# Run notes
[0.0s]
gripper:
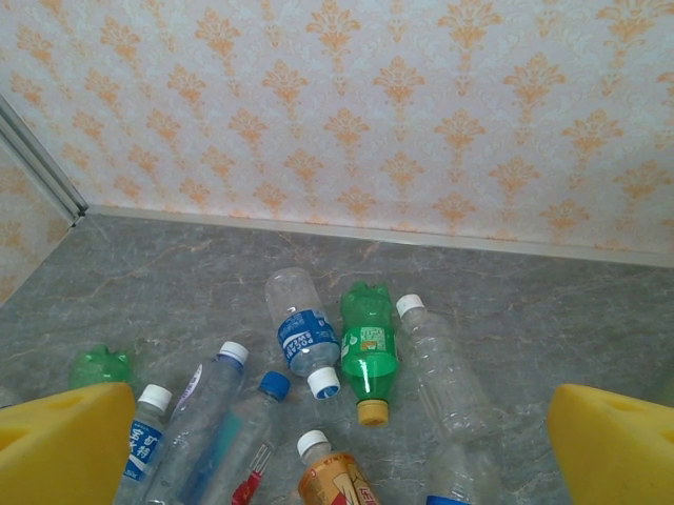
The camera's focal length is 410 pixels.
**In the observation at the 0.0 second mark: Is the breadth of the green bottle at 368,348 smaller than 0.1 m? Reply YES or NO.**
YES

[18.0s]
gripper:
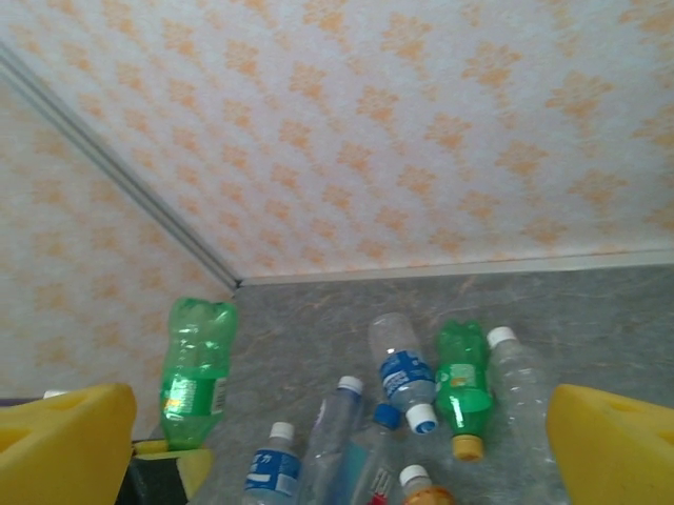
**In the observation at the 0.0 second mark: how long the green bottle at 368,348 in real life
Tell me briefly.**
around 0.157 m

